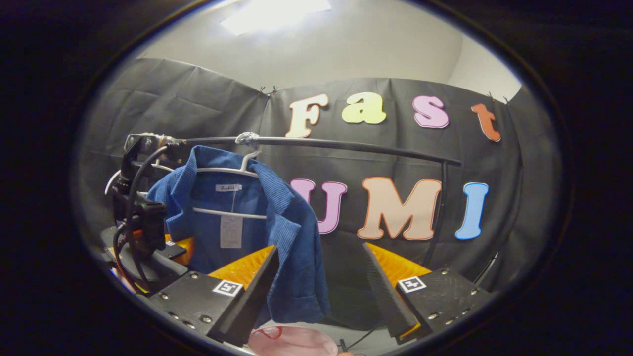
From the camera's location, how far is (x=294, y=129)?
93.3 cm

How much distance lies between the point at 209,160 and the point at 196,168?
50 millimetres

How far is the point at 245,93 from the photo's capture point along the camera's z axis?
0.940 metres

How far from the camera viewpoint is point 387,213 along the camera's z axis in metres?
0.615

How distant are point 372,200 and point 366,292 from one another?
0.526 meters

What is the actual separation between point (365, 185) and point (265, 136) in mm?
787

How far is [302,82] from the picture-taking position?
1091 mm

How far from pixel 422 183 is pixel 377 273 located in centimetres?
63.2

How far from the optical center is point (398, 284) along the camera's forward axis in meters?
0.062

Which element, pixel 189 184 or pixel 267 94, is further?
pixel 267 94

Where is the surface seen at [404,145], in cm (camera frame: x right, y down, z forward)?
(40.9, -19.6, 64.5)

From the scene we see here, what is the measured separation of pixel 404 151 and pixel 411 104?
0.614 m

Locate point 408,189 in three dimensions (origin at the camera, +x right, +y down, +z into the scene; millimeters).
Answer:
(391, 38, 599)

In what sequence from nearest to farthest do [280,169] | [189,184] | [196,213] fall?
[189,184] < [196,213] < [280,169]

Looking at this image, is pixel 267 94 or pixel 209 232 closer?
pixel 209 232

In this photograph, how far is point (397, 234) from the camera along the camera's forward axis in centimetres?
59.2

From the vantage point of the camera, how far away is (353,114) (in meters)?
0.788

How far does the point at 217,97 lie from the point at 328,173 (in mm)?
916

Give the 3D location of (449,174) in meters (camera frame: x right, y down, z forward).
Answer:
(0.588, -0.039, 0.525)

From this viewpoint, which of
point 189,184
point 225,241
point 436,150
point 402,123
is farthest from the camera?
point 402,123

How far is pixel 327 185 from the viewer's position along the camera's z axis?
2.450ft

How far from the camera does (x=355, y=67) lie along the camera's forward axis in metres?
0.866

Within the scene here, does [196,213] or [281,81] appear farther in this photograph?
[281,81]
